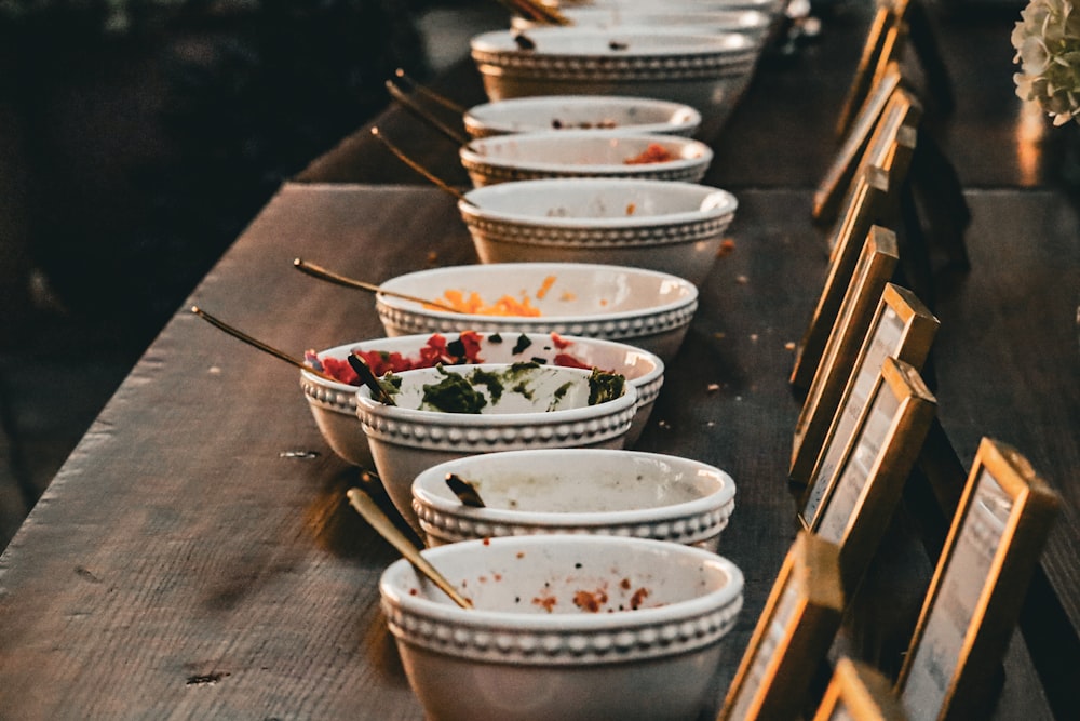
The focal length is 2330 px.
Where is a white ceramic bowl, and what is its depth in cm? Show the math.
Pixel: (488, 351)
Opposite edges: (304, 394), (657, 358)
Apparent size = sqrt((657 - 304)^2 + (394 - 358)^2) = 355 px
Physical size: about 18.4 cm
Depth = focal length * physical size / apparent size = 2330 * 18.4 / 355 = 120.8 cm
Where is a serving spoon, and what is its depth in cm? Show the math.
Pixel: (362, 284)
Opposite edges: (293, 265), (459, 310)
Apparent size = sqrt((459 - 293)^2 + (310 - 265)^2) = 172 px
Physical size: about 9.5 cm
Depth = focal length * physical size / apparent size = 2330 * 9.5 / 172 = 128.7 cm
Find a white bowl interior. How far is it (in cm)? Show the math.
Pixel: (568, 578)
Opposite edges: (380, 585), (740, 578)
Apparent size = sqrt((740 - 380)^2 + (585 - 578)^2) = 360 px
Physical size: about 14.6 cm
Depth = focal length * physical size / apparent size = 2330 * 14.6 / 360 = 94.5 cm
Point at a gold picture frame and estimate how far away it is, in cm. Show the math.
Pixel: (845, 339)
Opposite edges: (793, 480), (888, 229)
Apparent size = sqrt((888 - 793)^2 + (480 - 229)^2) = 268 px
Physical size: about 13.4 cm
Depth = focal length * physical size / apparent size = 2330 * 13.4 / 268 = 116.5 cm
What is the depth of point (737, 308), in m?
1.486
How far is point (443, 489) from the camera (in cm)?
102.0
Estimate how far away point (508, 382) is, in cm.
115.9
